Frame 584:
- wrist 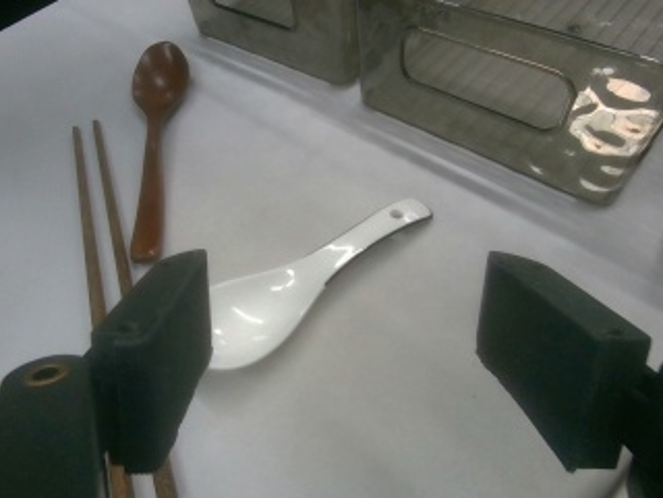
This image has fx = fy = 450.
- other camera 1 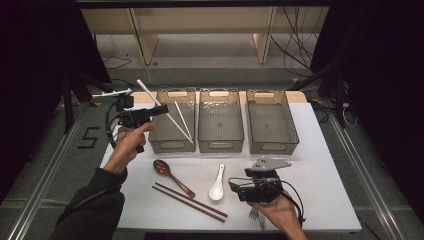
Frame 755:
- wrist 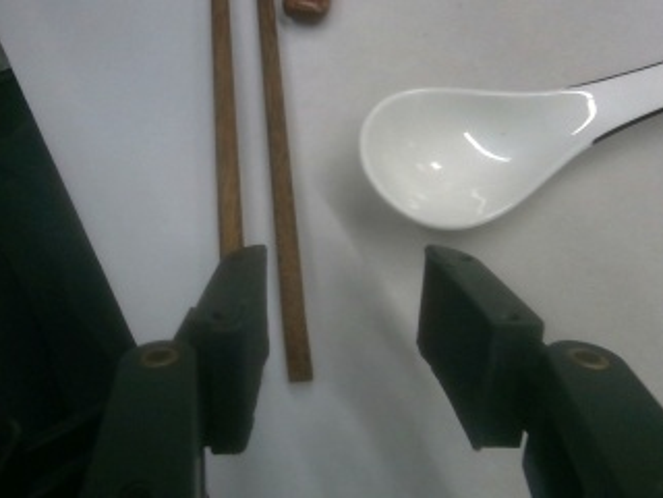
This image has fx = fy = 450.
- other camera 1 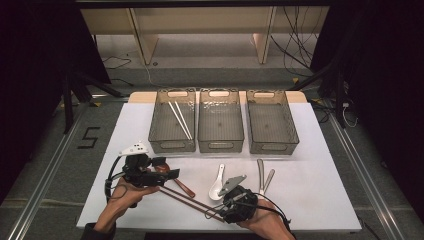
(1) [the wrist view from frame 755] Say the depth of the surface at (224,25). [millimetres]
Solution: 151 mm
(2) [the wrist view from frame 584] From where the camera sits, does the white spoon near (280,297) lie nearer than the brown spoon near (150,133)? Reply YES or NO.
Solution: YES
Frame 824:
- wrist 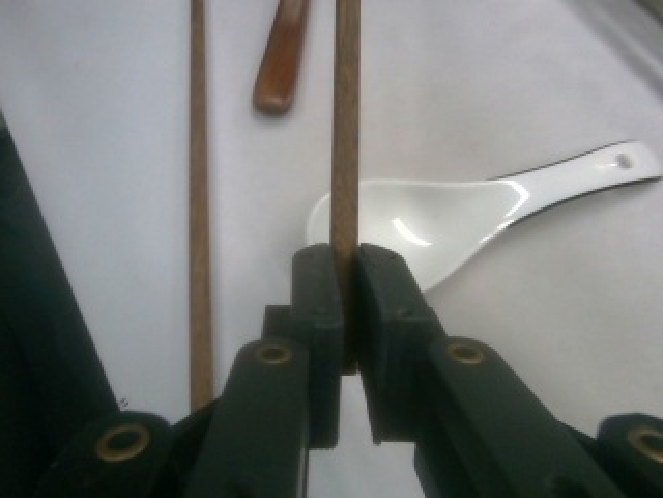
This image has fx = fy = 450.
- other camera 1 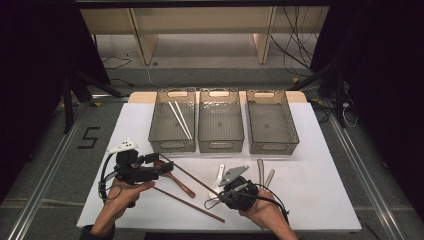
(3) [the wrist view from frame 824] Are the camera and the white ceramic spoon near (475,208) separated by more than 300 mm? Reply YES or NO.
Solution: NO
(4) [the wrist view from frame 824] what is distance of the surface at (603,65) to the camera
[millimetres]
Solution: 188 mm
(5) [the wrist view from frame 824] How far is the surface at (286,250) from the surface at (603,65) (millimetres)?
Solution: 149 mm
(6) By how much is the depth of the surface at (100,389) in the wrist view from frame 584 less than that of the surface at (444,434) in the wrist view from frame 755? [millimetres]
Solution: 57 mm
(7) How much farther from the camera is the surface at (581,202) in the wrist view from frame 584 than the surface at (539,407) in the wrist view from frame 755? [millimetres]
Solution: 158 mm
